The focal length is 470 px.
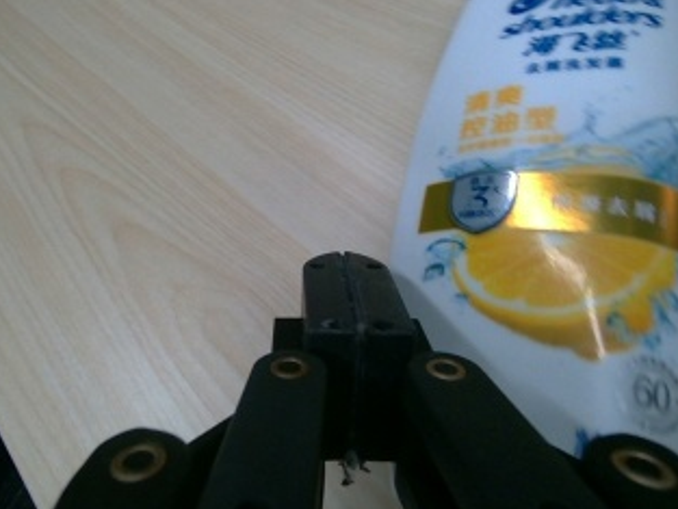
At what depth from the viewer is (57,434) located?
0.133 meters

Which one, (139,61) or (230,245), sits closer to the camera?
(230,245)

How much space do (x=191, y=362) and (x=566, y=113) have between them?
0.115 meters

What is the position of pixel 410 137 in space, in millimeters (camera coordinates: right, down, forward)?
(22, -37, 153)

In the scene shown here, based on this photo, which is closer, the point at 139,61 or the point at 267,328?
the point at 267,328

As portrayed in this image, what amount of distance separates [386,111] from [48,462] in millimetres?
151

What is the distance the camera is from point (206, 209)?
0.513ft

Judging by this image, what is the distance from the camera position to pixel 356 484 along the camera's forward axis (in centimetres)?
9.3

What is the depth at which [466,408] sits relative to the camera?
62 millimetres

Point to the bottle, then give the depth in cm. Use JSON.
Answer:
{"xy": [562, 191], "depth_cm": 10.3}

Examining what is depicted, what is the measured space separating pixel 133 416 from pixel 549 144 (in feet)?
0.423

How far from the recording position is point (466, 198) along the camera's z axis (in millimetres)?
113

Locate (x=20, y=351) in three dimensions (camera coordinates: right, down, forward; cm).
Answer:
(-10.6, 3.3, 14.6)

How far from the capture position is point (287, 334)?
0.285 ft

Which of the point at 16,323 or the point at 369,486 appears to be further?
the point at 16,323

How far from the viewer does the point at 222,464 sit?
51 millimetres

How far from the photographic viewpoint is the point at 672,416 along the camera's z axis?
9.5 centimetres

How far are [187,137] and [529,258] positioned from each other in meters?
0.127
